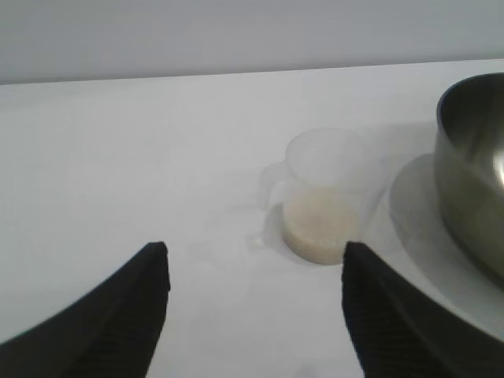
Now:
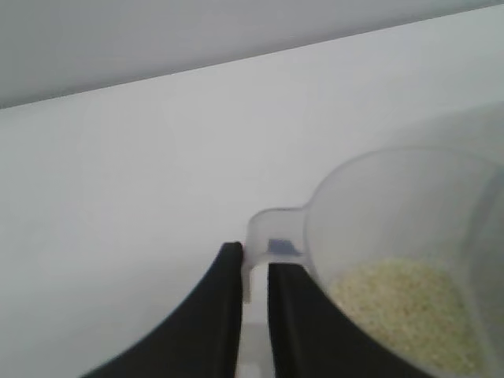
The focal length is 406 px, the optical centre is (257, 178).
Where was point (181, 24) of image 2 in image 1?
[239, 42]
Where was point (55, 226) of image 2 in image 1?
[165, 149]
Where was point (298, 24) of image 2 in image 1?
[315, 53]
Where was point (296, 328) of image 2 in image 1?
on the gripper
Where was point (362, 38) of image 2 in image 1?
[357, 70]
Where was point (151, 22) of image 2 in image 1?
[220, 38]
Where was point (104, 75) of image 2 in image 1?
[182, 67]
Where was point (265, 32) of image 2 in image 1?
[292, 55]
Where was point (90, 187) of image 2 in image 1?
[182, 133]
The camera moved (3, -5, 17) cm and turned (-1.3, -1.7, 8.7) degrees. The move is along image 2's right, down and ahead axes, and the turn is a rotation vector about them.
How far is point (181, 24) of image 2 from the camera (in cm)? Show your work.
Match in image 1: (239, 42)
Lens distortion: small
Corrected for the turn = (239, 42) rotated by (1.3, 1.7, -8.7) degrees = (230, 35)
Shift in x = 230 − 181 = 49 px
Pixels from centre = 230 − 257 = -27 px
Depth = (focal length × move right − pixels from centre × move ahead) / shift = (406 × 3 − (-27) × 17) / 49 = (1218 − (-459)) / 49 = 1677 / 49 = 34.2 cm
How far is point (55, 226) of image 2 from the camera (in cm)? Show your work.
Match in image 1: (165, 149)
Lens distortion: small
Corrected for the turn = (165, 149) rotated by (1.3, 1.7, -8.7) degrees = (173, 153)
Shift in x = 173 − 55 = 118 px
Pixels from centre = 173 − 257 = -84 px
Depth = (focal length × move right − pixels from centre × move ahead) / shift = (406 × 3 − (-84) × 17) / 118 = (1218 − (-1428)) / 118 = 2646 / 118 = 22.4 cm
